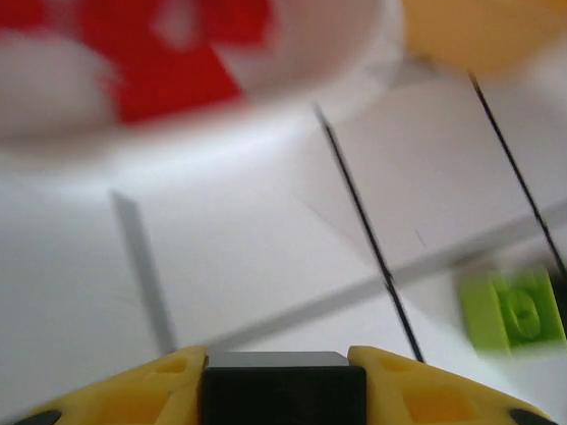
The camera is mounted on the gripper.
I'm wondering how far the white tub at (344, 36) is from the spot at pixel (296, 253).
Roughly 89 millimeters.
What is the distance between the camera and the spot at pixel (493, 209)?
Roughly 210 millimeters.
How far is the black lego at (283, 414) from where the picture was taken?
Roughly 74 millimeters.
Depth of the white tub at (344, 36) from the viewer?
Roughly 157 millimeters.
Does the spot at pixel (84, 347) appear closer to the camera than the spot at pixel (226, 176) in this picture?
Yes.
